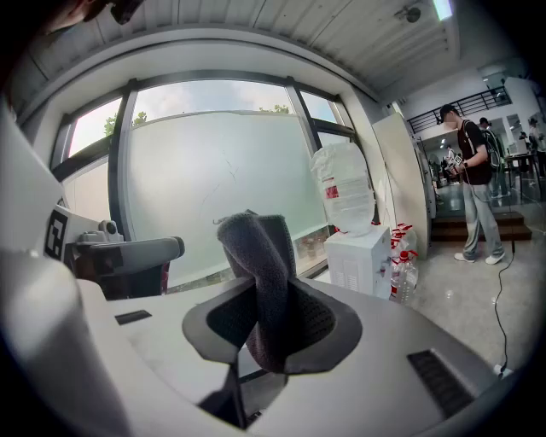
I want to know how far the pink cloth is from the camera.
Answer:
I don't see any pink cloth in this image.
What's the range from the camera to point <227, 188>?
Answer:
Approximately 91.6 cm
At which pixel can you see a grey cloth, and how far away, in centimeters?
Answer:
<255, 248>, 9.1 cm
